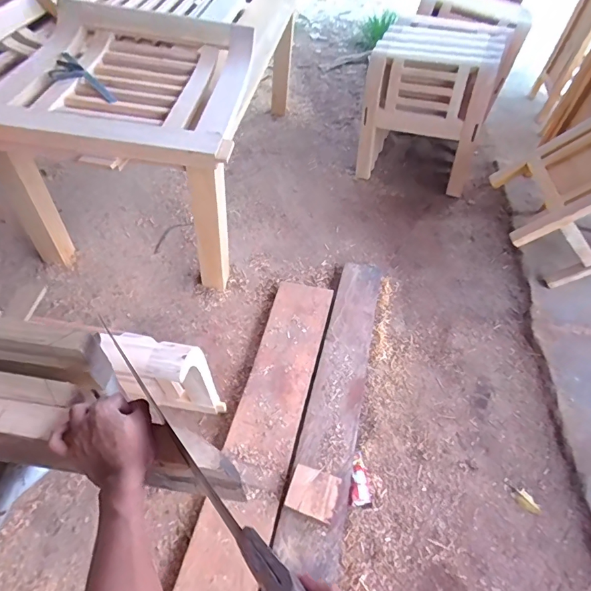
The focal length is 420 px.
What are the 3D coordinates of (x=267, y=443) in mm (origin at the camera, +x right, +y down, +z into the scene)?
(-92, 481, 1356)

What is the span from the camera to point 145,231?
1.974 meters

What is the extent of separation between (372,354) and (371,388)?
0.139m

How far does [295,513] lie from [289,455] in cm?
17.3

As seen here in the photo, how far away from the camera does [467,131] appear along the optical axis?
81.37 inches

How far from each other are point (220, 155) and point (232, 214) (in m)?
1.107

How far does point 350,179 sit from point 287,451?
1.604m

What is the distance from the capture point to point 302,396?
145.0cm

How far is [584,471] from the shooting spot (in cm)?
128.8

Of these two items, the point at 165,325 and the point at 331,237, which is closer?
the point at 165,325

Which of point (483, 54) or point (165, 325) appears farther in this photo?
point (483, 54)

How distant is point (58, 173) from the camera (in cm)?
213.1

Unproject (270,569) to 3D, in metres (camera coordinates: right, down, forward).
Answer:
(-0.023, 0.250, 0.382)

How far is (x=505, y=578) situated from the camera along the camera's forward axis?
117.9 cm

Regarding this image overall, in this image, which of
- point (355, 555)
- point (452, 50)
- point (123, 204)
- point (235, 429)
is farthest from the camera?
point (123, 204)

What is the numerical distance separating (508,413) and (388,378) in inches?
16.89

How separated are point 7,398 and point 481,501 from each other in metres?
1.328

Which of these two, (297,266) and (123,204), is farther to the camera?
(123,204)

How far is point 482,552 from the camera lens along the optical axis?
4.017 ft

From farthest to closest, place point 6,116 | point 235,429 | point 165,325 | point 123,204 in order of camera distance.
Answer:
point 123,204, point 165,325, point 235,429, point 6,116

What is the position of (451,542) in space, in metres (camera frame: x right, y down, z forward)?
(0.464, 0.734, 1.244)

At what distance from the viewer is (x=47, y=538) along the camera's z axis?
3.914ft

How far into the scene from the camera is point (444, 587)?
1.171m
